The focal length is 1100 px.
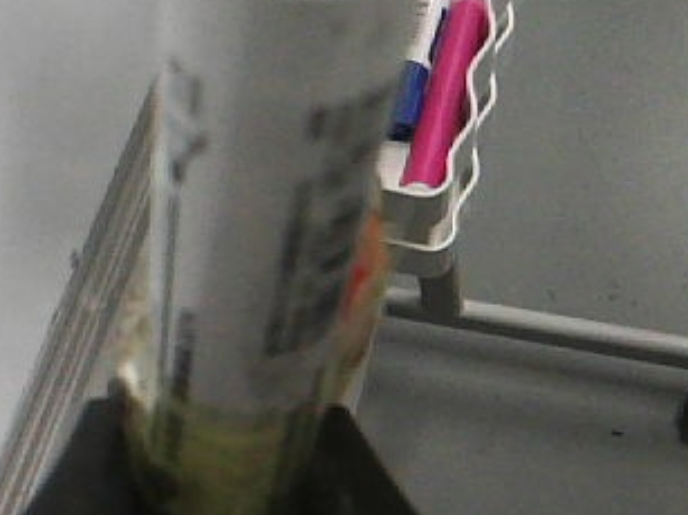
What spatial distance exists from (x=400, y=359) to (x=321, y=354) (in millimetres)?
1075

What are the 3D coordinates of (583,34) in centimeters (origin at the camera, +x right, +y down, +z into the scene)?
(27.4, -25.8, 129.9)

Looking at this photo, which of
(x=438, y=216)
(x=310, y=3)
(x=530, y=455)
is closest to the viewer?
(x=310, y=3)

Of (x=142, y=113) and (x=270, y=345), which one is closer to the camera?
(x=270, y=345)

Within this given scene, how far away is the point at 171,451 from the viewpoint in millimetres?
92

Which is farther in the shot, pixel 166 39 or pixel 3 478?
pixel 3 478

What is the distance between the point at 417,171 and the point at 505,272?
29.84 inches

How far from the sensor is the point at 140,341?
91 mm

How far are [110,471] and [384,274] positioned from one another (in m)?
0.03

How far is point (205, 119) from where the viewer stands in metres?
0.07

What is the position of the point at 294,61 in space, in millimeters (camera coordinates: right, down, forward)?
(-3, -11, 64)

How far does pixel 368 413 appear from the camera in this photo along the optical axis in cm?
113.6

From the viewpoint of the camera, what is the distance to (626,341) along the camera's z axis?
1050 millimetres

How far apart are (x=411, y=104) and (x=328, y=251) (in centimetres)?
37.7

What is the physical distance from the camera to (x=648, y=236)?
1181mm

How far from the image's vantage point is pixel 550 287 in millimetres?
1163

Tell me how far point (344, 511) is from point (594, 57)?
1.25 metres

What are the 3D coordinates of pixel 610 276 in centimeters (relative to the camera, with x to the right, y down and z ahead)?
(26.7, 1.7, 116.5)

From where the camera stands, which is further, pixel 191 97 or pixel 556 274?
pixel 556 274

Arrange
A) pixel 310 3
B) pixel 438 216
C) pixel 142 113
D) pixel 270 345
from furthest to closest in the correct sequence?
pixel 438 216 > pixel 142 113 > pixel 270 345 > pixel 310 3

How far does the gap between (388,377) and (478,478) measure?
132mm

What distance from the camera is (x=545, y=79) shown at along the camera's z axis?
1.28 meters

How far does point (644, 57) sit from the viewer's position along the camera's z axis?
4.196ft
